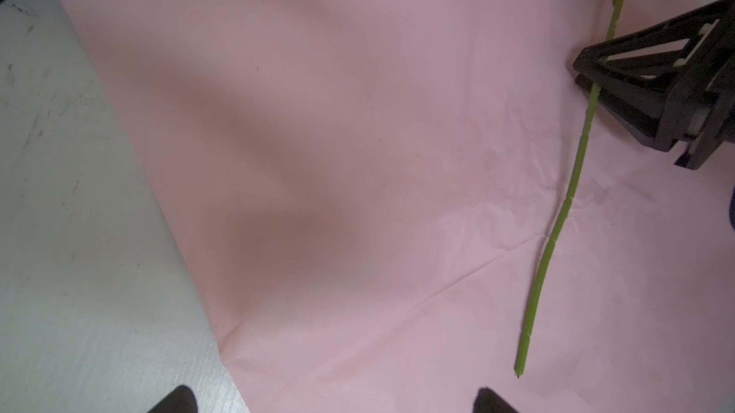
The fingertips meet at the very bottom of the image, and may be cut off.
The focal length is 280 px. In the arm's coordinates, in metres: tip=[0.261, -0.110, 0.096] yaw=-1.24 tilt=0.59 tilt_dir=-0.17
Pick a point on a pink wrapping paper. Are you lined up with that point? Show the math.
Pink wrapping paper: pixel (368, 169)
Going straight down, the gripper lands at: (289, 339)
Gap right in the picture ~ 0.053 m
Gap up in the picture ~ 0.105 m
Picture right, in the arm's axes = (cos(yaw), sin(yaw)) = (cos(-1.24), sin(-1.24)) = (0.325, -0.946)
Picture up, in the arm's axes = (-sin(yaw), cos(yaw)) = (0.946, 0.325)
Move = gap right * picture right + gap up * picture up = 0.053 * (0.325, -0.946) + 0.105 * (0.946, 0.325) = (0.117, -0.016) m
Target = tip + move = (0.261, -0.110) + (0.117, -0.016) = (0.378, -0.126) m
Distance to move = sqrt(0.117**2 + (-0.016)**2) = 0.118 m
Lined up (within 0.02 m)? 0.118 >= 0.02, so no
